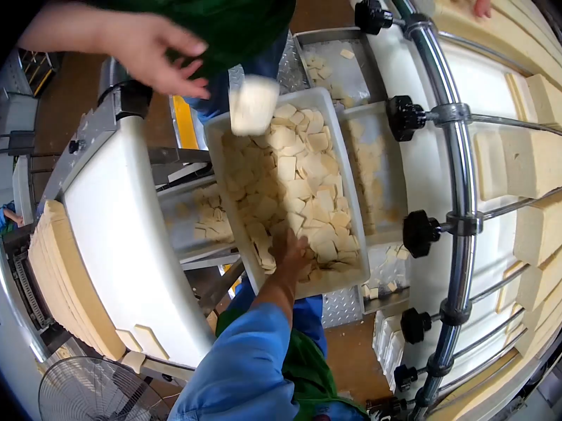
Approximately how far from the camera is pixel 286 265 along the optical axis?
0.52m

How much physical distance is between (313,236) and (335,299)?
0.66 metres

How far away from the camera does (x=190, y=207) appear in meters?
1.16

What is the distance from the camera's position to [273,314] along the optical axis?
0.29 m

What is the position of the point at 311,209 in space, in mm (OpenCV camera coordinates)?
(100, -3, 699)

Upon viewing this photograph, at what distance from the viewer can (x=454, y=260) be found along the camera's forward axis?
0.471 feet

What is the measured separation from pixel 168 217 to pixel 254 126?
1013mm

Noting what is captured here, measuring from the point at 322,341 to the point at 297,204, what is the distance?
20.84 inches

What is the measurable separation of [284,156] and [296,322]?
0.64 meters

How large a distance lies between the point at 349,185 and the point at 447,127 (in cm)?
49.2

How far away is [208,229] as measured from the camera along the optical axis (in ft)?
3.90

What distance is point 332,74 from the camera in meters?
0.97

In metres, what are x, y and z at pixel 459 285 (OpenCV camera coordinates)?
(0.166, 0.069, 0.140)

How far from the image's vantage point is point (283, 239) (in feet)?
2.15

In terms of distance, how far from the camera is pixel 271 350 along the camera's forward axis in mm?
220

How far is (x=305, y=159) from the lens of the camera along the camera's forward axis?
0.65 metres

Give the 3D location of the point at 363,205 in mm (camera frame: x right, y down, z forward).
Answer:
(414, -29, 1037)
